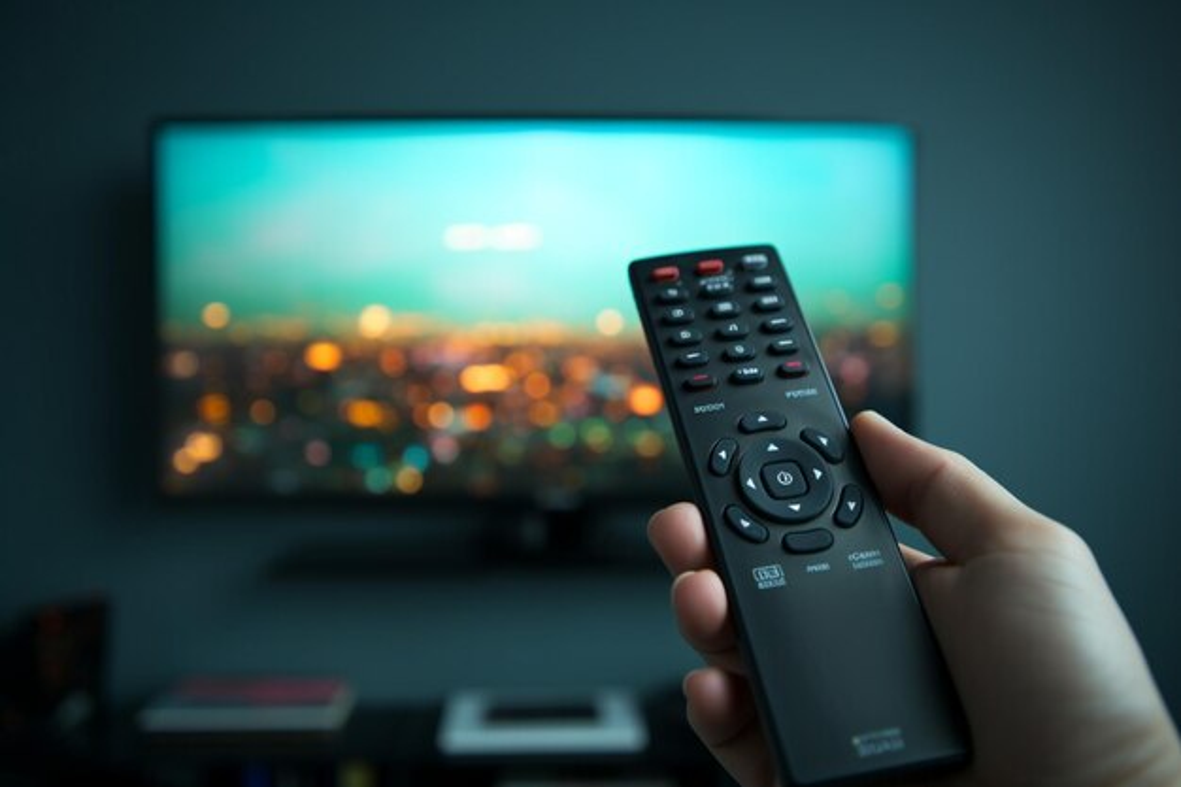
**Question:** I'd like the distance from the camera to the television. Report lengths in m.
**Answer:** 1.87

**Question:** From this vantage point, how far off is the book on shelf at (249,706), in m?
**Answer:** 1.79

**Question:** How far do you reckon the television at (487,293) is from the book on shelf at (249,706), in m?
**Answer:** 0.60

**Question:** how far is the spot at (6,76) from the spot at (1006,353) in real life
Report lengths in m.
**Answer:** 1.41

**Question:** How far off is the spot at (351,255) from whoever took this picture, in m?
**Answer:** 1.87

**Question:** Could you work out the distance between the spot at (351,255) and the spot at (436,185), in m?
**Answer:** 0.14

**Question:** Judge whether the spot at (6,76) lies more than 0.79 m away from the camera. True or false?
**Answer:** true

